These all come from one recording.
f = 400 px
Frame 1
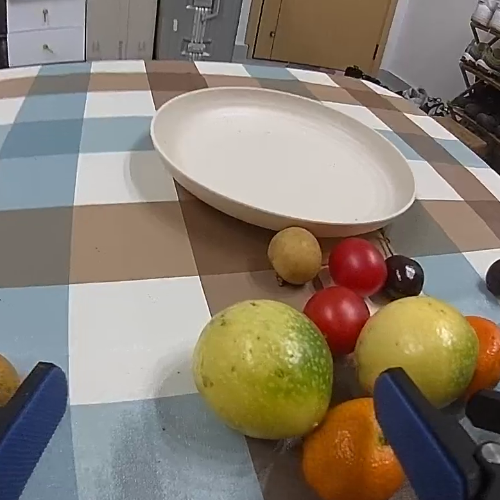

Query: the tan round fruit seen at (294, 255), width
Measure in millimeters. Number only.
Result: 32
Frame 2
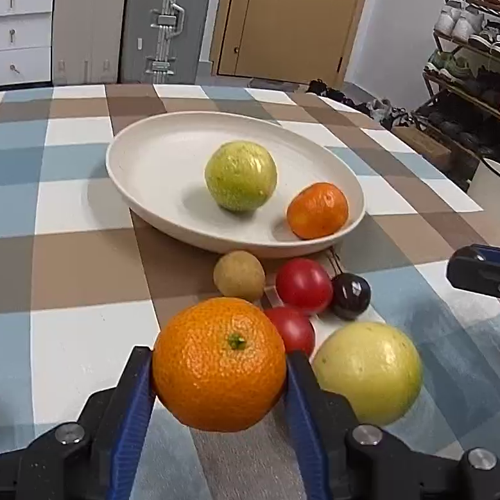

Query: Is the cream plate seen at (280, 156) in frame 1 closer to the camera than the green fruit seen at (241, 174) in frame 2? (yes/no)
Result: No.
